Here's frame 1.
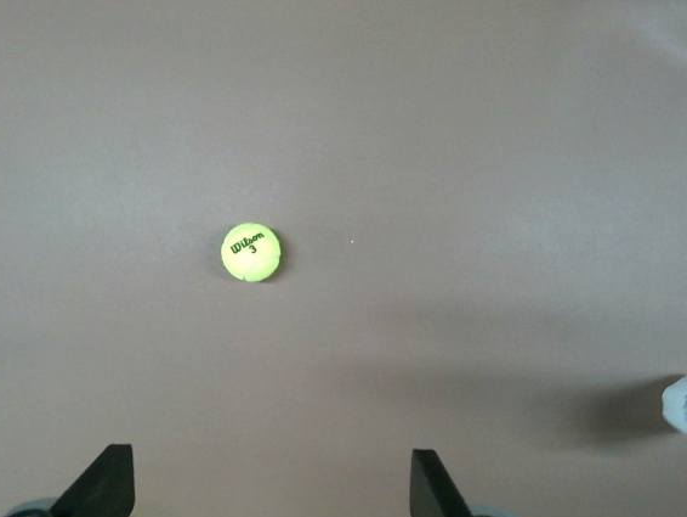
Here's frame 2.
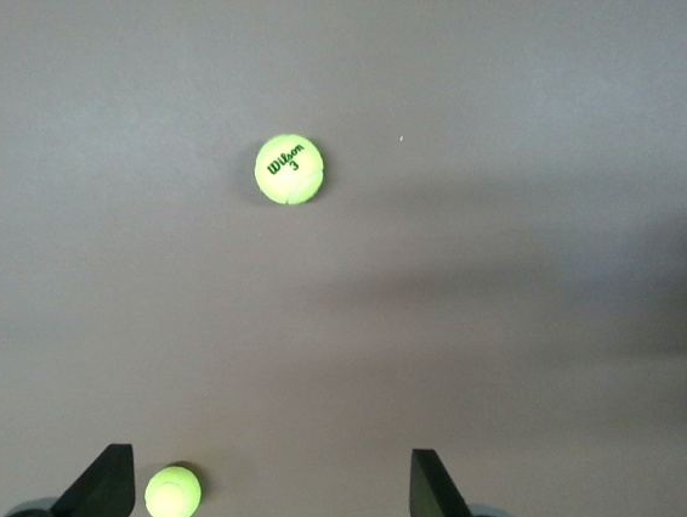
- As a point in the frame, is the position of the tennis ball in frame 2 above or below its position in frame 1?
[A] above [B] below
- A
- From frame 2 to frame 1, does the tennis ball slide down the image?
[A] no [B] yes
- B
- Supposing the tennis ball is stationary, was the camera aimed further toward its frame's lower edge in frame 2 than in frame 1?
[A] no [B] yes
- B
